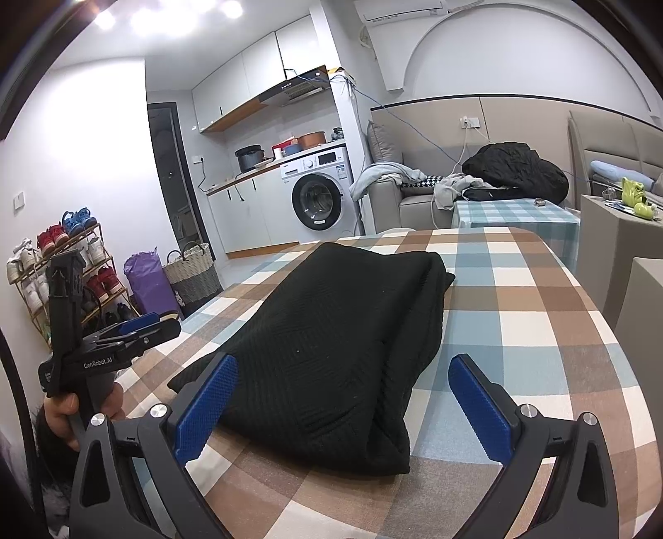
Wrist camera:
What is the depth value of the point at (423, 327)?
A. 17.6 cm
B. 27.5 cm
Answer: B. 27.5 cm
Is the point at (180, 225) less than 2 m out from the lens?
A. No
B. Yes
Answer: A. No
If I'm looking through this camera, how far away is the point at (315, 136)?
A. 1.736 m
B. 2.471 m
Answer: B. 2.471 m
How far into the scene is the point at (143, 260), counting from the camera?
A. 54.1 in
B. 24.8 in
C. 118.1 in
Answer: A. 54.1 in
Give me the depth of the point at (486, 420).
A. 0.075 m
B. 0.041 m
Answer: A. 0.075 m
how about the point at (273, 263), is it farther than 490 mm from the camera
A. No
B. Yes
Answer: B. Yes
